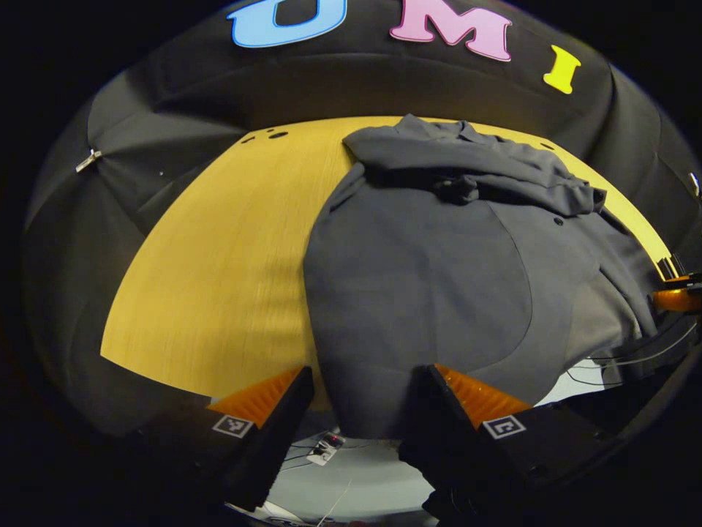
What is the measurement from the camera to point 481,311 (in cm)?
15.3

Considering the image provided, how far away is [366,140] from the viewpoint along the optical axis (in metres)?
0.32

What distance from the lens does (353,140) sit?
13.60 inches

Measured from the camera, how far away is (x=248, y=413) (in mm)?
77

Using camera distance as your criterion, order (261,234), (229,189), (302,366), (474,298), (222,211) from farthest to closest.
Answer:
(229,189) → (222,211) → (261,234) → (474,298) → (302,366)

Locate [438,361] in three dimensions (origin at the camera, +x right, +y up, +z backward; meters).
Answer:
(0.057, -0.074, -0.136)

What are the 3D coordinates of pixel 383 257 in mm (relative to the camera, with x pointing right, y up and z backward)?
(28, 6, -200)

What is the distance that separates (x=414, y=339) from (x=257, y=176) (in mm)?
371

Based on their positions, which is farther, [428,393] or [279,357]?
[279,357]

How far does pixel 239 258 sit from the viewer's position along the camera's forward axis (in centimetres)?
22.6

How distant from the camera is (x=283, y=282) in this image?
0.653 ft

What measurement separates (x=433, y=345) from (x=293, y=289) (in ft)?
0.40

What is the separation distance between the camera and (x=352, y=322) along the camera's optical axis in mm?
159

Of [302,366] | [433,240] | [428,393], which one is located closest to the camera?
[428,393]

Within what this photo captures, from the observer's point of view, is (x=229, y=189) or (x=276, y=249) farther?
(x=229, y=189)

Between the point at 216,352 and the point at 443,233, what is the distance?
0.24 metres

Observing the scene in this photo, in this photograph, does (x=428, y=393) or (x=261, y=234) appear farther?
(x=261, y=234)

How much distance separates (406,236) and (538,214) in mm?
186

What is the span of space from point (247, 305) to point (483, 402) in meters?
0.19

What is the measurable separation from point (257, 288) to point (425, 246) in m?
0.16

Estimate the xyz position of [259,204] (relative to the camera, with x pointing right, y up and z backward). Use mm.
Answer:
(-123, 89, -289)

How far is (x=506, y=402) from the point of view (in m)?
0.07

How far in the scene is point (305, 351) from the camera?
0.512ft
